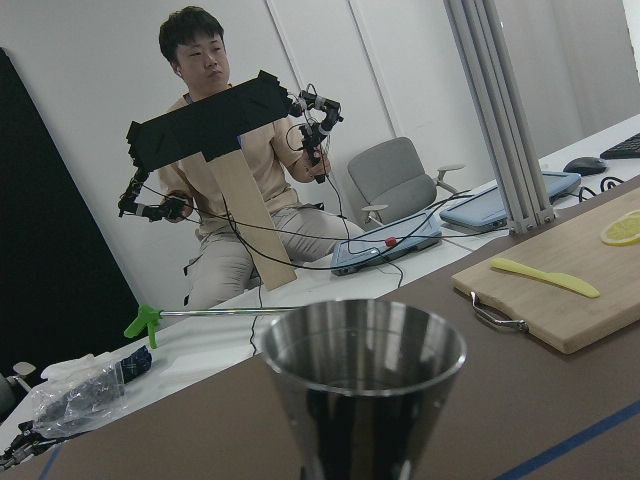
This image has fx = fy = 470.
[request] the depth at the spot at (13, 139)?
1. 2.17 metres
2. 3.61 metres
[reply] 1
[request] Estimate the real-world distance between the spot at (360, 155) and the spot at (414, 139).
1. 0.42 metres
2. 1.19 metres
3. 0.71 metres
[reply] 1
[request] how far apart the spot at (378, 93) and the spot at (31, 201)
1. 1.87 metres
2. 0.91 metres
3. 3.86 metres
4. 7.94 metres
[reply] 1
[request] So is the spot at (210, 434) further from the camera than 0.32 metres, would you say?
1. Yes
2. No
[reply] 1
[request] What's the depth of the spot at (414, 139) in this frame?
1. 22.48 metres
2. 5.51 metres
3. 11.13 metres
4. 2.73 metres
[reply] 4
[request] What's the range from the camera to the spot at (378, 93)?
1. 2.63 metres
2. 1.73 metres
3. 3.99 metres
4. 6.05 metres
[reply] 1
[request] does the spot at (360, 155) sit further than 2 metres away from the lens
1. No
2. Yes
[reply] 2
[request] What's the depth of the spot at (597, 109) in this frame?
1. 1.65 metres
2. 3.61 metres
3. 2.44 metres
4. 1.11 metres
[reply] 3
